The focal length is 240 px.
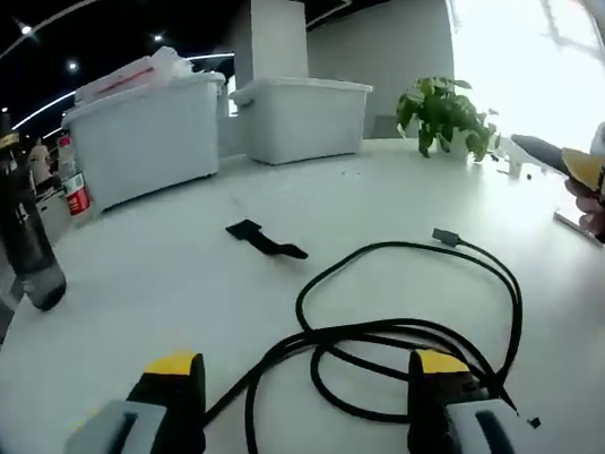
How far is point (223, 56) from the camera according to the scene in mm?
3901

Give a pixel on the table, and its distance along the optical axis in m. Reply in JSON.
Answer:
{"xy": [165, 271], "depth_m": 0.226}

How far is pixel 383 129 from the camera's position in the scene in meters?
2.831

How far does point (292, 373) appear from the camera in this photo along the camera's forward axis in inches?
4.84

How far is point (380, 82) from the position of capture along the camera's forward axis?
2.594m

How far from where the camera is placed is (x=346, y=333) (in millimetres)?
142

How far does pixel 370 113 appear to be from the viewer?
9.635 ft

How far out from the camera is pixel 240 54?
2463 mm

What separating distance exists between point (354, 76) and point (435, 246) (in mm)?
3548

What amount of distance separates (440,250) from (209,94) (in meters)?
0.581

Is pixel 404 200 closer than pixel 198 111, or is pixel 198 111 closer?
pixel 404 200

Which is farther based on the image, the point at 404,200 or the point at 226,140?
the point at 226,140

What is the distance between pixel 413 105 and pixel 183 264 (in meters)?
0.884

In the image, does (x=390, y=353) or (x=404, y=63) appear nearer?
(x=390, y=353)

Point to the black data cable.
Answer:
(413, 333)

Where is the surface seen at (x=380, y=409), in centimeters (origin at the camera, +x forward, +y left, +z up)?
(9.5, -4.1, -9.7)

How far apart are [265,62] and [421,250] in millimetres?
2907

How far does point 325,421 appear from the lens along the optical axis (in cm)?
9.3

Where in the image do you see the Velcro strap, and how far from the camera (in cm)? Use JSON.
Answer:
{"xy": [264, 238], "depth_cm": 27.1}

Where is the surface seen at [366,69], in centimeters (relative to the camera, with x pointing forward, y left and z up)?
(270.1, -87.2, 219.3)
